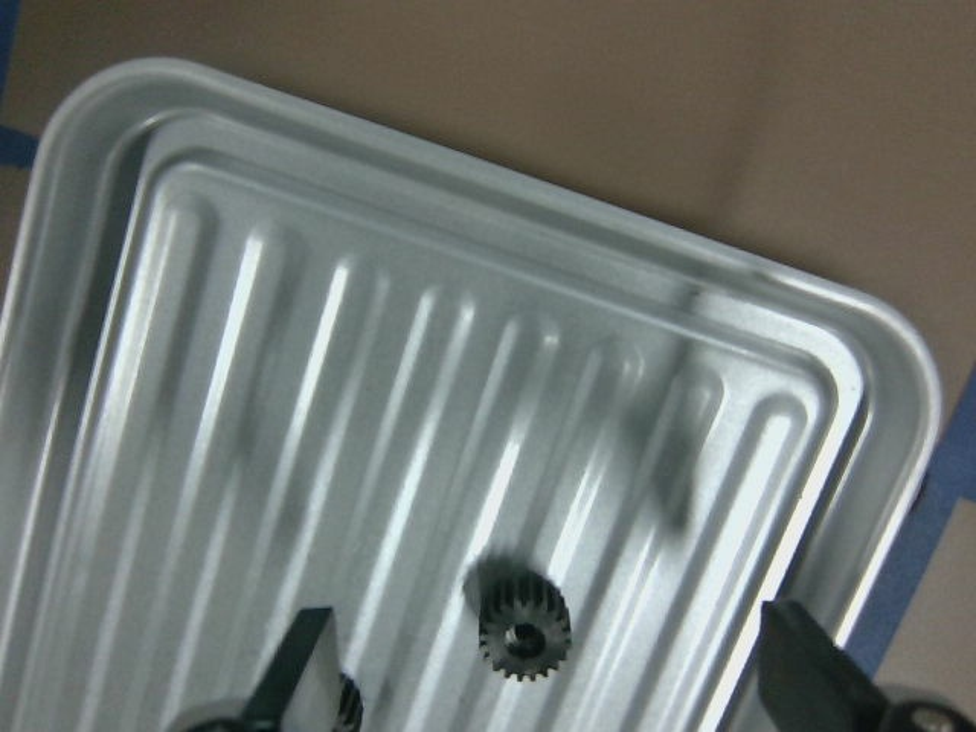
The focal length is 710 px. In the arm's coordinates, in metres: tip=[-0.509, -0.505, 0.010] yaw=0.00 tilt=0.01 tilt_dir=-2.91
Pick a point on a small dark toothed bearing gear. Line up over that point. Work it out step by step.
Small dark toothed bearing gear: pixel (523, 624)
Going straight down, the gripper lands at: (543, 620)
Error right in the picture: about -0.005 m
Error up in the picture: about -0.003 m
Picture right, in the arm's axes = (cos(yaw), sin(yaw)) = (cos(0.00), sin(0.00)) = (1.000, 0.000)
Picture up, in the arm's axes = (-sin(yaw), cos(yaw)) = (0.000, 1.000)
Move = error right * picture right + error up * picture up = -0.005 * (1.000, 0.000) + (-0.003) * (0.000, 1.000) = (-0.005, -0.003) m
Goal = tip + move = (-0.509, -0.505) + (-0.005, -0.003) = (-0.514, -0.508) m
Length of the move = sqrt((-0.005)^2 + (-0.003)^2) = 0.006 m
Lined up before moving (within 0.02 m)? 0.006 < 0.02, so yes
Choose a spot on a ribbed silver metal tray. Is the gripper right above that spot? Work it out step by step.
Ribbed silver metal tray: pixel (337, 362)
Going straight down, the gripper lands at: (543, 620)
Error right in the picture: about -0.047 m
Error up in the picture: about 0.058 m
Picture right, in the arm's axes = (cos(yaw), sin(yaw)) = (cos(0.00), sin(0.00)) = (1.000, 0.000)
Picture up, in the arm's axes = (-sin(yaw), cos(yaw)) = (0.000, 1.000)
Move = error right * picture right + error up * picture up = -0.047 * (1.000, 0.000) + 0.058 * (0.000, 1.000) = (-0.047, 0.058) m
Goal = tip + move = (-0.509, -0.505) + (-0.047, 0.058) = (-0.556, -0.447) m
Length of the move = sqrt((-0.047)^2 + 0.058^2) = 0.075 m
Lined up (within 0.02 m)? 0.075 >= 0.02, so no
